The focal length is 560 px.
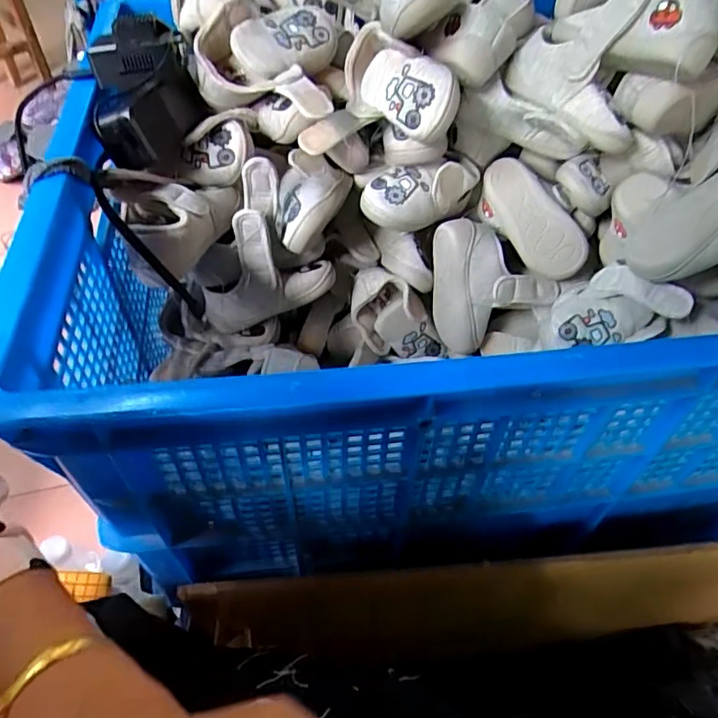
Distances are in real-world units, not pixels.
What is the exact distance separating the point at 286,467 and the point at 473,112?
46.2cm

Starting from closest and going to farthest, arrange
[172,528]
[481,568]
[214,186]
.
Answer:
[172,528] < [481,568] < [214,186]

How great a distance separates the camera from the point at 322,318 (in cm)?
70.8

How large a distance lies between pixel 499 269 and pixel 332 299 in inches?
8.09

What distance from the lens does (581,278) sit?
0.648m

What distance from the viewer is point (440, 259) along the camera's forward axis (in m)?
0.627

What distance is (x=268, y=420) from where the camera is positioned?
0.349 metres

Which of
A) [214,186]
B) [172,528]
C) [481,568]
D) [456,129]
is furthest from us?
[456,129]

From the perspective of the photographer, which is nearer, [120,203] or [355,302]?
[120,203]

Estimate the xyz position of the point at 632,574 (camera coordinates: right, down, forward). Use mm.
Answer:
(263, 207, 538)

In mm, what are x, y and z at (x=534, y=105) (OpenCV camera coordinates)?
(180, -260, 573)

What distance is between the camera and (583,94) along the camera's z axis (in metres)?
0.556

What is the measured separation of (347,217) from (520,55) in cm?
24.9

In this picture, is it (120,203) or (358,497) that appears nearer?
(358,497)

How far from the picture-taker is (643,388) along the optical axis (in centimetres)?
37.8

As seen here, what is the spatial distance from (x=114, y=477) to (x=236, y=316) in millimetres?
281

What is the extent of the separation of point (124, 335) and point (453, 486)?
1.108 feet

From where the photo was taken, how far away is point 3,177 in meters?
1.332

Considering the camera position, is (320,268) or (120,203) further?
(320,268)

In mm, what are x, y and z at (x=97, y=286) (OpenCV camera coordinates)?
(-226, -63, 482)

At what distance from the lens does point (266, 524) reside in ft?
1.551

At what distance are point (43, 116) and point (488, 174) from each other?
1357 mm

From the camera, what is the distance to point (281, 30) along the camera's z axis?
564 millimetres
